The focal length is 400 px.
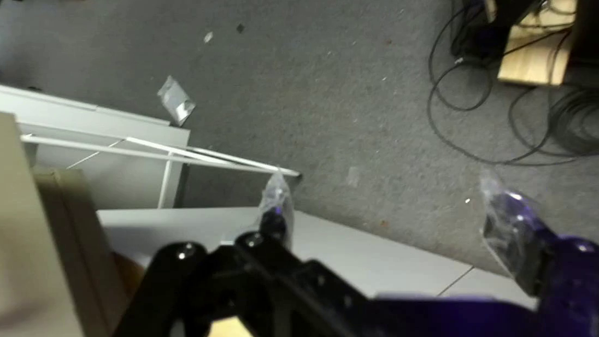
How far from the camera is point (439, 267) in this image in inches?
38.08

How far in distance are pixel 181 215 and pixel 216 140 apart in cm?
90.1

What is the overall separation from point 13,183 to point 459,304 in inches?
16.17

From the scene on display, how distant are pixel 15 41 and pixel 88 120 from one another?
6.311 ft

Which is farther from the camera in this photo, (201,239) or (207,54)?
(207,54)

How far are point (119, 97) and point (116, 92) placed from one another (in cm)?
4.5

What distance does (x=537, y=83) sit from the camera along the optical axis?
3.484 ft

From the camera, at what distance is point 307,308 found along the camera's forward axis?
8.5 cm

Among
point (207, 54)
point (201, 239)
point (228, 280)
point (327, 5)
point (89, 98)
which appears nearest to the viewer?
point (228, 280)

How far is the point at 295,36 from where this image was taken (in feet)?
5.144

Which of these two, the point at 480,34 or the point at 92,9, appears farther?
the point at 92,9

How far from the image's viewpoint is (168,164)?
5.178 ft

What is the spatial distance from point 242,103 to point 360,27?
0.574 m

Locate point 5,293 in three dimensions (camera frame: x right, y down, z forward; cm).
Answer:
(-22.2, 9.4, 30.5)

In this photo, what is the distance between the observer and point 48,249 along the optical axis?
1.157 feet

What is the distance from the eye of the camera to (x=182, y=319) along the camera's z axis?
9.4cm

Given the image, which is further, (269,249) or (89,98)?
(89,98)

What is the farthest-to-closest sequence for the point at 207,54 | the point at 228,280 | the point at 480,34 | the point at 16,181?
the point at 207,54 > the point at 480,34 > the point at 16,181 > the point at 228,280

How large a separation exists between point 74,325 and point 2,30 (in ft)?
11.082

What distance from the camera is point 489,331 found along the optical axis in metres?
0.087

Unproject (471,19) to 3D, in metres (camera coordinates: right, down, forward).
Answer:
(0.514, -0.446, 1.194)

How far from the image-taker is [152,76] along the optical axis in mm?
2003

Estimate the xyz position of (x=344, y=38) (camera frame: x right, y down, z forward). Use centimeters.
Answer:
(16.2, -47.3, 145.6)
